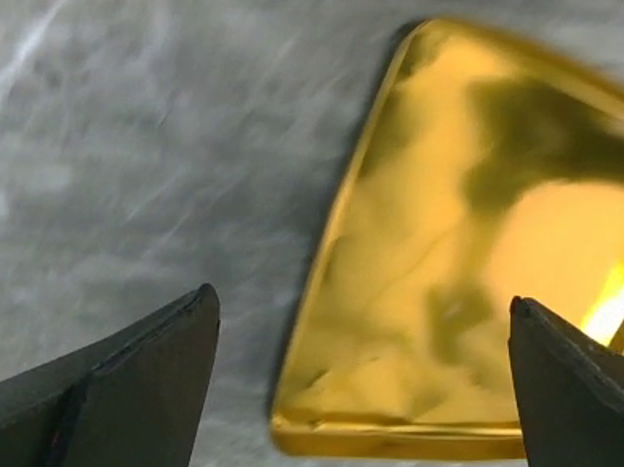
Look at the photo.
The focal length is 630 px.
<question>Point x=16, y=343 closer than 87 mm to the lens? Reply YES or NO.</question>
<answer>NO.</answer>
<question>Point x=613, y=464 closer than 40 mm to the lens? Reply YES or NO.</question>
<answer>NO.</answer>
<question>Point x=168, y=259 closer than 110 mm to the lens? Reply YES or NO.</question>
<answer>NO.</answer>
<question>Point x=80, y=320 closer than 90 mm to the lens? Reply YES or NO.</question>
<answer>NO.</answer>
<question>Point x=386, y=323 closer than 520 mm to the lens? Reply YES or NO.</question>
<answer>YES.</answer>
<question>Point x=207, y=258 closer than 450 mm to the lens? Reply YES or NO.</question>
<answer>YES.</answer>
